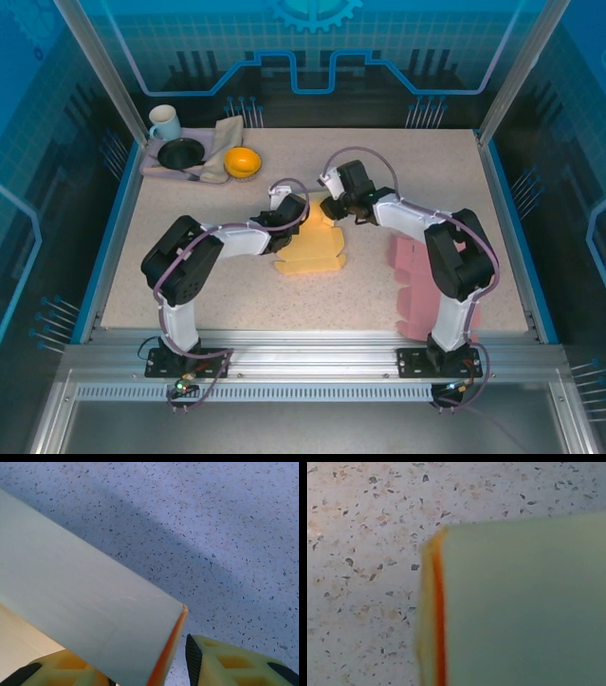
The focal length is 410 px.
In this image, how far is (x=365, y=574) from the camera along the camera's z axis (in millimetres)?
155

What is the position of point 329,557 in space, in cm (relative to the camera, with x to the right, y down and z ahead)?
(-4.9, -0.6, 15.9)

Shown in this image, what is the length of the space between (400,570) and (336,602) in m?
0.027

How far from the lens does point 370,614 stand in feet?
0.487

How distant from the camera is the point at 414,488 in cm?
16.9

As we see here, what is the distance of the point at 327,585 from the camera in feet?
0.506

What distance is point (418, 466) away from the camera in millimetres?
173

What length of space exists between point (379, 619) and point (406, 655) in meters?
0.017

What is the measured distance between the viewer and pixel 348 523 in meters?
0.165

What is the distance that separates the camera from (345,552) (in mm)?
159

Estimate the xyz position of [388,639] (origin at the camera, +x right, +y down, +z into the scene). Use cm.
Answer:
(-2.4, 2.3, 14.4)

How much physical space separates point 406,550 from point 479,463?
4.8 cm

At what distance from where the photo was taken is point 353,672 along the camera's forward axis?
0.140m

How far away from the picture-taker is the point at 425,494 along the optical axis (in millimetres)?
167

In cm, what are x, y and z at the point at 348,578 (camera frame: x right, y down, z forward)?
(-4.1, 0.2, 15.5)

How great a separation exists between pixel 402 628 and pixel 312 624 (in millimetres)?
34
